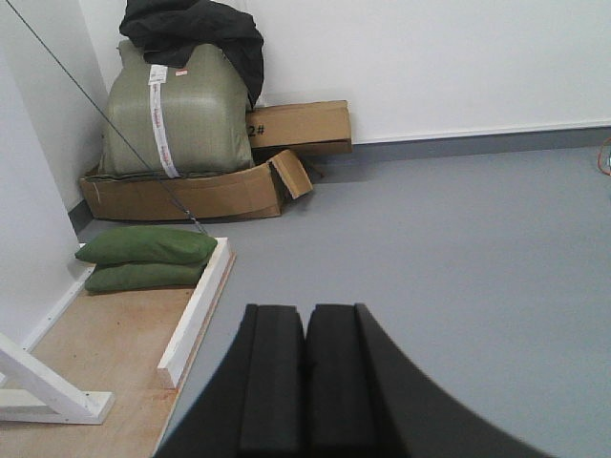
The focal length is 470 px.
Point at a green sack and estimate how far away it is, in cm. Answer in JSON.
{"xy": [132, 243], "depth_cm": 162.2}
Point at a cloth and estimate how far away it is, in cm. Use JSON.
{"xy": [168, 28], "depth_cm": 195.4}
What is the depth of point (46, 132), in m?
1.994
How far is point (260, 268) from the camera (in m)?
1.733
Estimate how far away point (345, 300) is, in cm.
143.4
